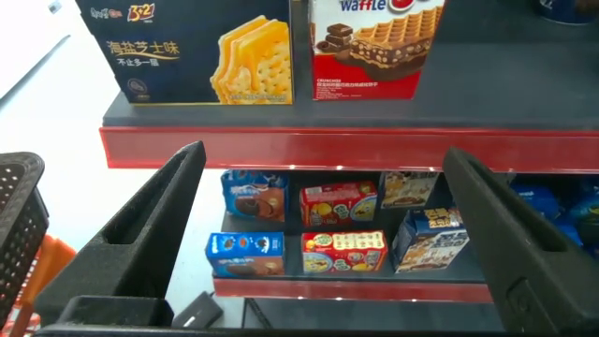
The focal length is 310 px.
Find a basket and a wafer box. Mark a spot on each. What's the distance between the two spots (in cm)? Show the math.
Basket: at (23, 213), depth ≈ 28.2 cm
Wafer box: at (372, 34), depth ≈ 23.5 cm
Offset in the image plane ≈ 34.5 cm
Depth offset = 28.2 - 23.5 = 4.7 cm
Total distance = √(offset in the image plane² + depth offset²) = √(34.5² + 4.7²) = 34.8 cm
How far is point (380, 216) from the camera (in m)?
0.640
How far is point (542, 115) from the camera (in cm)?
26.4
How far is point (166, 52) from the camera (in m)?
0.238
